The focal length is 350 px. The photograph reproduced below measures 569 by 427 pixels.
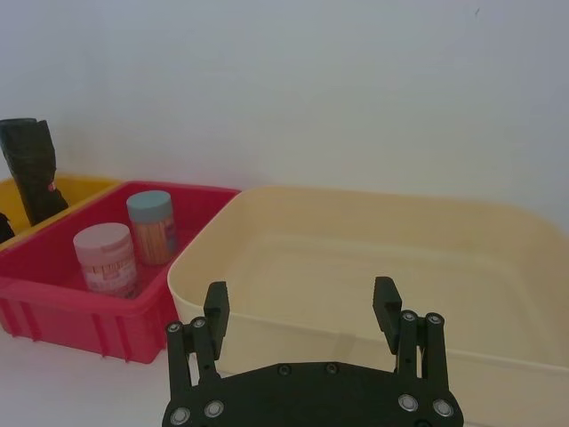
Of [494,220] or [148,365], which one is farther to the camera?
[494,220]

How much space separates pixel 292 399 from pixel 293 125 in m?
0.37

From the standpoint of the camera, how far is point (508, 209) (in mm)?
395

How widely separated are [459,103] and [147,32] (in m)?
0.38

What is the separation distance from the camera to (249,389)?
105mm

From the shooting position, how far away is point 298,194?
17.75 inches

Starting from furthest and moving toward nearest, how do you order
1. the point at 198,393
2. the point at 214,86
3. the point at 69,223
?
the point at 214,86, the point at 69,223, the point at 198,393

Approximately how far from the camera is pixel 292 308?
360 millimetres

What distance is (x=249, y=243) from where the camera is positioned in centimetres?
45.0

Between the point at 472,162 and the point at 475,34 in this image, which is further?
the point at 472,162

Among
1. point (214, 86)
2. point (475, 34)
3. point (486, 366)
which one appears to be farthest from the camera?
point (214, 86)

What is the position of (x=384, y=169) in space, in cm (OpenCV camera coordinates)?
(12.0, -5.4, 42.6)

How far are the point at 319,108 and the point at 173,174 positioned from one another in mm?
242

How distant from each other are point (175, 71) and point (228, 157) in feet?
0.42

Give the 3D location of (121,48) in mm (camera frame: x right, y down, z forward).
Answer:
(-217, -217, 455)

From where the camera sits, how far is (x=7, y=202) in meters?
0.47

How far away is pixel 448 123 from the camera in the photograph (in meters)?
0.38

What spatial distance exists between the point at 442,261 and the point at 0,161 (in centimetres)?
67.0

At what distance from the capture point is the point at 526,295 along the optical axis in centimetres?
35.9

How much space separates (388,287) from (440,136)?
286 mm

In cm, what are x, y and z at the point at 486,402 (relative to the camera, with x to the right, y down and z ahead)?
(12.6, 11.8, 21.7)

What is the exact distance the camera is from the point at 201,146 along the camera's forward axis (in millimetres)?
489

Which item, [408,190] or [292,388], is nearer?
[292,388]
